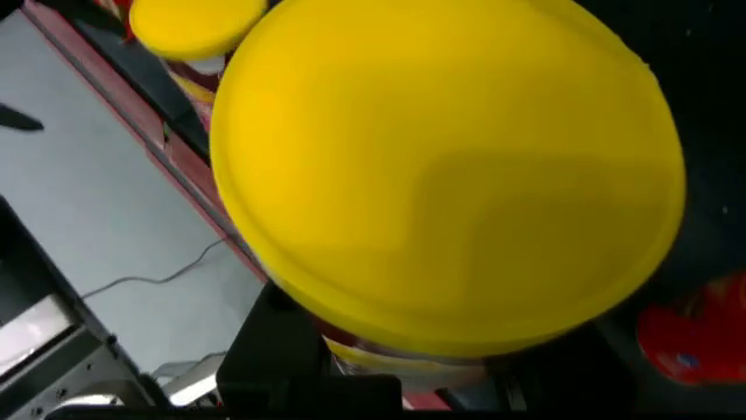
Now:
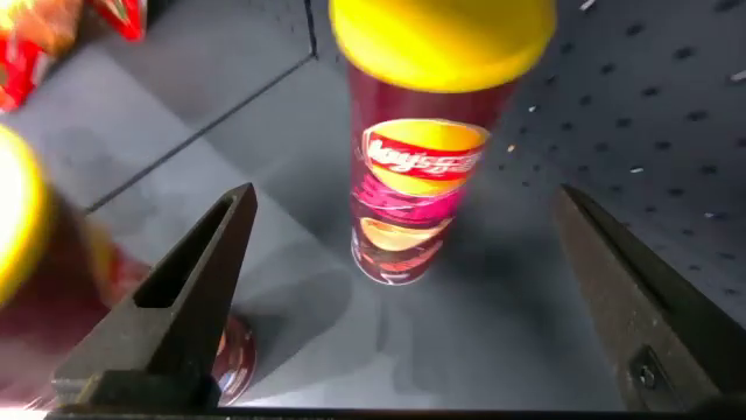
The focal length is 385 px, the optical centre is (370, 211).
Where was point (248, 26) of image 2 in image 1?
out of view
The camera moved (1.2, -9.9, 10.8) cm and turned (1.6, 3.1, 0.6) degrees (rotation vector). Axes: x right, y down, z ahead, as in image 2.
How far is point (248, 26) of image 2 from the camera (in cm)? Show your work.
Same point in image 1: out of view, so can't triangulate
Depth by eye ≈ 44.5 cm
